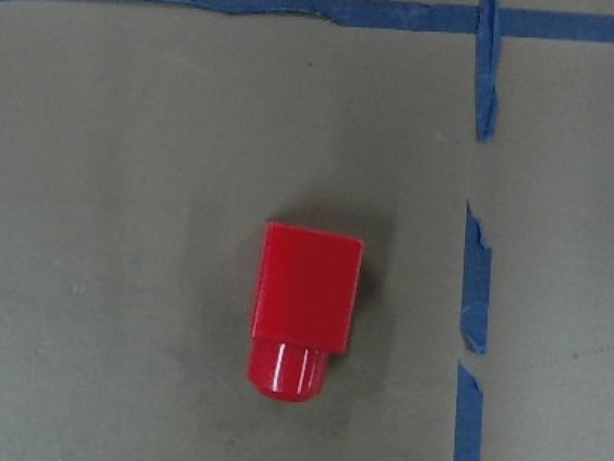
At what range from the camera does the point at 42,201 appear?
9.55 inches

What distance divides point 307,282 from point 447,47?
0.103 m

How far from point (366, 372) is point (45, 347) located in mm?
117

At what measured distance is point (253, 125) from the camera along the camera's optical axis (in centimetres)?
25.2

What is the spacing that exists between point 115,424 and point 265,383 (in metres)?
0.061

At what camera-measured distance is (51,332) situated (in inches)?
9.58

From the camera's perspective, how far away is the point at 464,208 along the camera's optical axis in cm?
26.2

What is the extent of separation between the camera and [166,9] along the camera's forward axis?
0.248m

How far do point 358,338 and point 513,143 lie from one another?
0.298 ft

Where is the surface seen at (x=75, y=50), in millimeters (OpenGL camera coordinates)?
(-82, 64, -244)

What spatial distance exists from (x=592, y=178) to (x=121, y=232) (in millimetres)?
173

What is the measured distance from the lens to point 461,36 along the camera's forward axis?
0.261 meters

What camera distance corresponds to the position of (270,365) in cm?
22.9

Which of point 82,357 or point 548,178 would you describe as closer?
point 82,357

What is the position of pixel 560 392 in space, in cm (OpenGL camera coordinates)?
(9.4, -6.0, -26.7)

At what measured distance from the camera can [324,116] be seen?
25.5cm

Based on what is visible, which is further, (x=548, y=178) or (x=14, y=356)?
(x=548, y=178)

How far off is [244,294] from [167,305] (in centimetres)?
2.8

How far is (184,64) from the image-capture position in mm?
249

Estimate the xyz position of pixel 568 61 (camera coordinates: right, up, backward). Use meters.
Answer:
(0.095, 0.062, -0.266)

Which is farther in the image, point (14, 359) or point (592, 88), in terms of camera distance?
point (592, 88)
